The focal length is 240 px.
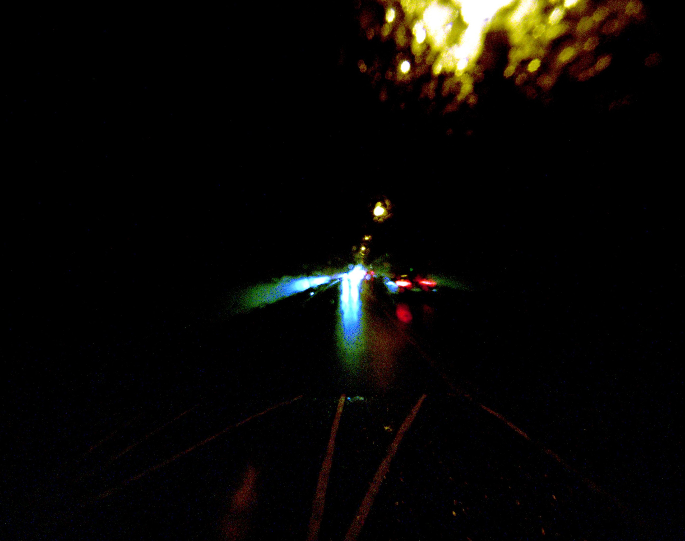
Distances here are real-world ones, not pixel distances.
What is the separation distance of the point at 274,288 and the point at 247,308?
379 centimetres

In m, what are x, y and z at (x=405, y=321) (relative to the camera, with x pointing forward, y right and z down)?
(7.59, 1.95, 1.51)

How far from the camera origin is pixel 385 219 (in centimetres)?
1517

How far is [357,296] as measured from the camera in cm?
1543

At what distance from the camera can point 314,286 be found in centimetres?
2350

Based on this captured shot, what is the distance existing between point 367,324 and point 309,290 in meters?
13.0

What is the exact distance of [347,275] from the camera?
41514mm

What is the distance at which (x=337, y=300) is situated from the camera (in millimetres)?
13328

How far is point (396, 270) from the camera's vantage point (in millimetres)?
37442

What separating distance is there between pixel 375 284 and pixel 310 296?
12.9 metres

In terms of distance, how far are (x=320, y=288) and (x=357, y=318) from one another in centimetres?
1353

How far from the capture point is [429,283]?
8.75 meters

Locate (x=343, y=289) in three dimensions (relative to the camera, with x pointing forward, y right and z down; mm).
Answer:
(21758, 1, 1444)

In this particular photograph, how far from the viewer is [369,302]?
12570mm

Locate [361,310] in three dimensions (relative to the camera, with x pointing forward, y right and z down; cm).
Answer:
(997, 72, 155)

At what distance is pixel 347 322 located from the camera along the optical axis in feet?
25.7

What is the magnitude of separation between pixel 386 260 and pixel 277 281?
3892cm
